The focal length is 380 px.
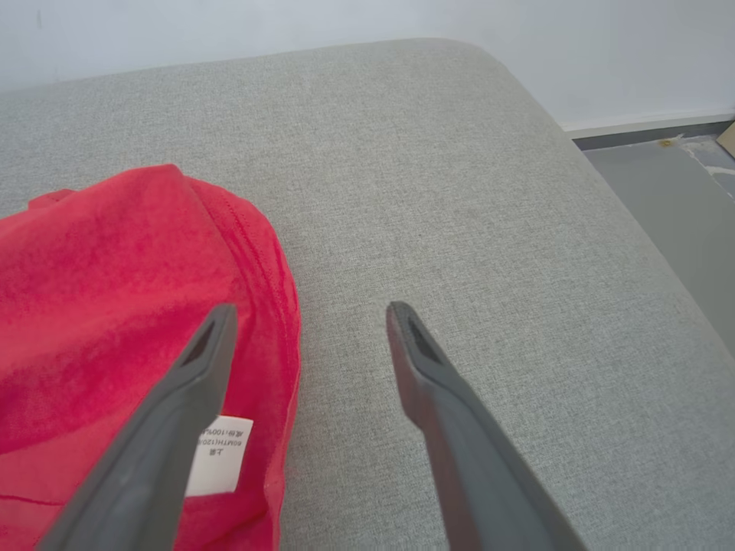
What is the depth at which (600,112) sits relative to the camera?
76.7cm

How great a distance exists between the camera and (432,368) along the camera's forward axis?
0.088 m

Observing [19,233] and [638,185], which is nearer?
[19,233]

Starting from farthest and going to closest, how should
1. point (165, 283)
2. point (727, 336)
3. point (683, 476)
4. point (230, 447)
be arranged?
point (727, 336) > point (683, 476) > point (165, 283) > point (230, 447)

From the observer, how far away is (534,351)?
0.222m

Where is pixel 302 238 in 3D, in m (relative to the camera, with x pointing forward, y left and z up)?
(0.233, 0.041, 0.023)

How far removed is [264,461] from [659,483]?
206mm

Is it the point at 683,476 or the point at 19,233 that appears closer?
the point at 19,233

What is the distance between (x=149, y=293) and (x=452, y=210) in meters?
0.195

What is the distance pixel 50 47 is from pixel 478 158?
50.6cm

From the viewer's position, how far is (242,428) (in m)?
0.153

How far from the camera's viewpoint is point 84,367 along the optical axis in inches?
5.90

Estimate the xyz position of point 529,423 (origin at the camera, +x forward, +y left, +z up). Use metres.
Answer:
(0.201, -0.085, -0.078)

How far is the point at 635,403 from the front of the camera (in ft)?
0.717

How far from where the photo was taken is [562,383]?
215mm

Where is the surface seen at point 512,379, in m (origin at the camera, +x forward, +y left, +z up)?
(0.211, -0.079, -0.057)

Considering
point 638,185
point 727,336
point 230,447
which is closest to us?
point 230,447

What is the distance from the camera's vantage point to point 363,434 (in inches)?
7.21

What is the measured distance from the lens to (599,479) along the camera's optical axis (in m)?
0.195

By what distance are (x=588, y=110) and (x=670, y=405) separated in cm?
69.3

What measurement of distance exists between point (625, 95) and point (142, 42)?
805mm

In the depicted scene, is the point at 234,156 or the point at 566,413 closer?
the point at 566,413

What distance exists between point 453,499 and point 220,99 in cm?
32.8
